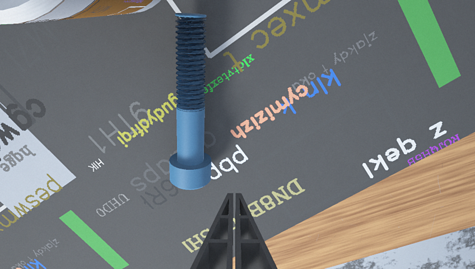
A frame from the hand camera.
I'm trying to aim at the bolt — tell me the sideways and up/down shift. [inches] left: 1.2, up: 0.9
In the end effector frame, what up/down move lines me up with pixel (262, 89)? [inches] up: 1.1
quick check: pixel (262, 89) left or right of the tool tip right
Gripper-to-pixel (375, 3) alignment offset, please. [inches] right: 3.6, up: 3.4
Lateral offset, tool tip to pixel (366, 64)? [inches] right: 3.6
